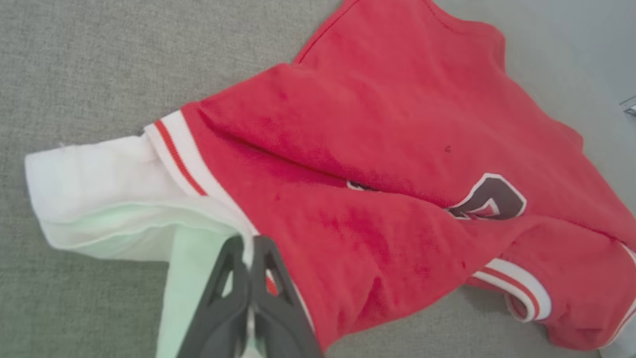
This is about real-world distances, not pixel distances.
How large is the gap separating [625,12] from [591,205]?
993mm

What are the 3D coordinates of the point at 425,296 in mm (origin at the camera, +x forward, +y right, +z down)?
(178, 50, 55)

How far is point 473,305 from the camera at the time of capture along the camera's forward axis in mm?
244

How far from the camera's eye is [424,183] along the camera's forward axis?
211mm

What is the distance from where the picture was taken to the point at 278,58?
216 mm

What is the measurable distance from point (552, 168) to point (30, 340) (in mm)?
322

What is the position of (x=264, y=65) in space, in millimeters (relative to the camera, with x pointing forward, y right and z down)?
(209, -30, -62)

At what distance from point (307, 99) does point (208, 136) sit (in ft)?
0.163

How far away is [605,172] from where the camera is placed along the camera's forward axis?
0.428 meters

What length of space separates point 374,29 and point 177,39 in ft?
0.447

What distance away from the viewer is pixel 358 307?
0.158m

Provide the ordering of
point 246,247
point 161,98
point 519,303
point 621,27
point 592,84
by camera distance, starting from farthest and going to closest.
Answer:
point 621,27 → point 592,84 → point 519,303 → point 161,98 → point 246,247

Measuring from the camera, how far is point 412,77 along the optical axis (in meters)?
0.264

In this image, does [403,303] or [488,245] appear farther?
[488,245]

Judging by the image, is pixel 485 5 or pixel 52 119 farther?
pixel 485 5

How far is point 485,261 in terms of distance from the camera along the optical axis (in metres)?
0.194

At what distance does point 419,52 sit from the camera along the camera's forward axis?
0.279 m

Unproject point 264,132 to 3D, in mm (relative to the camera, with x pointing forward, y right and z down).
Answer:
(169, -24, -21)

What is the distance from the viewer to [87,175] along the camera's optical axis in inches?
5.05

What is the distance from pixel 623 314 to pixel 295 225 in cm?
23.0

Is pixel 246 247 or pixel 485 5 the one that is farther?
pixel 485 5

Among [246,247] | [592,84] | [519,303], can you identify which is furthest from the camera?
[592,84]

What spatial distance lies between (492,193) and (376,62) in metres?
0.105
